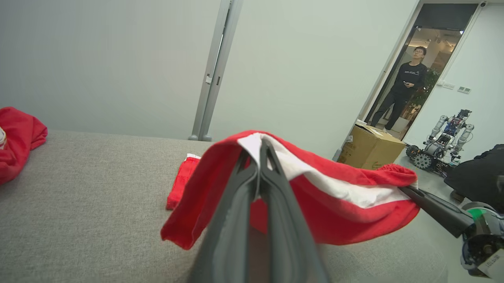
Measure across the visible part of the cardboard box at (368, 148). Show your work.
Physical size: about 33.6 cm
Endpoints: (347, 141), (395, 158)
Size in pixels = sqrt((395 - 347)^2 + (158 - 141)^2) = 51 px
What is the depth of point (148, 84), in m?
0.610
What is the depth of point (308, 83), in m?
0.877
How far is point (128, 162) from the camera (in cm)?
31.6
